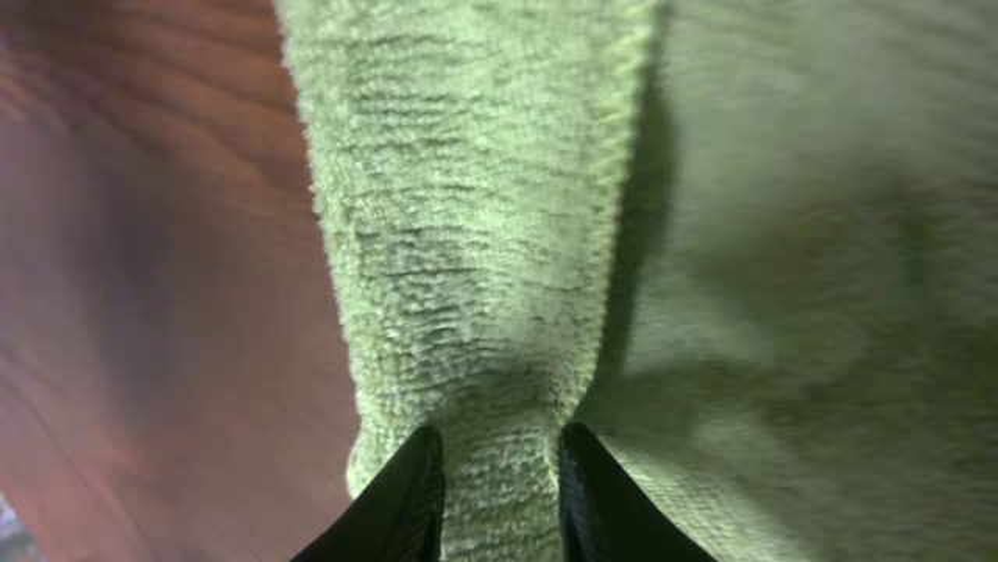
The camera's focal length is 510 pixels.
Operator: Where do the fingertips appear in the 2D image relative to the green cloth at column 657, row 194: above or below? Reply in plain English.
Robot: In the 2D image, the fingertips are below the green cloth at column 657, row 194.
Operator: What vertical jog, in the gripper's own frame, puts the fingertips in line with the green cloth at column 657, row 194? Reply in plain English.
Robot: The up/down offset of the green cloth at column 657, row 194 from the tool axis, in the end effector's frame, is 4.8 cm up.
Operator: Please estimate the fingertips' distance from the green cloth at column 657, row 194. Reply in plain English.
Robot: The green cloth is located 5.8 cm from the end effector's fingertips.
